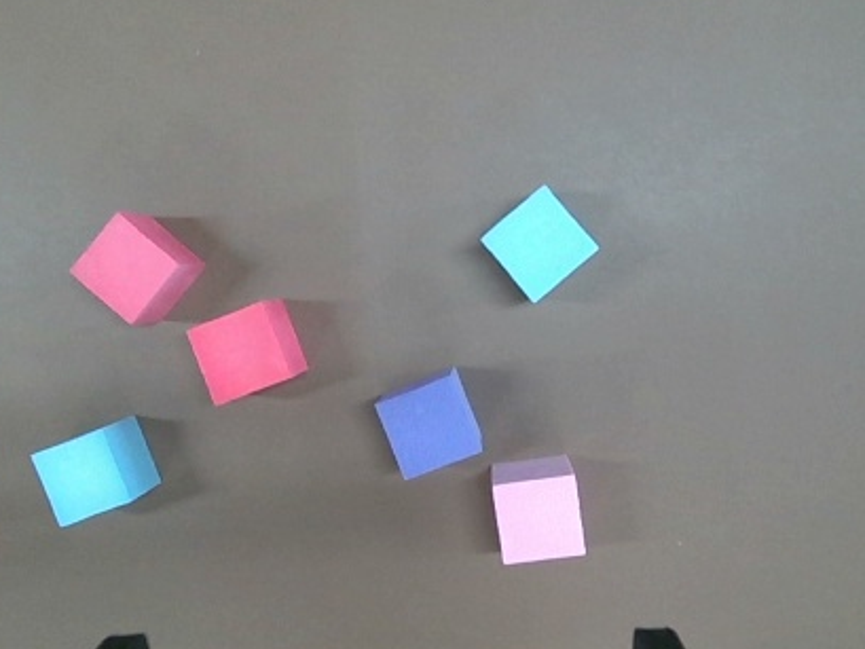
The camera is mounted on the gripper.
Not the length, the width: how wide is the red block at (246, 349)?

To grasp the red block at (246, 349), the gripper must open about 7.3 cm.

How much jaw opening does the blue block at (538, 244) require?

The true width of the blue block at (538, 244) is 5.8 cm.

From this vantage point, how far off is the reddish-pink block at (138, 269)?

The reddish-pink block at (138, 269) lies at roughly 59.1 cm from the camera.

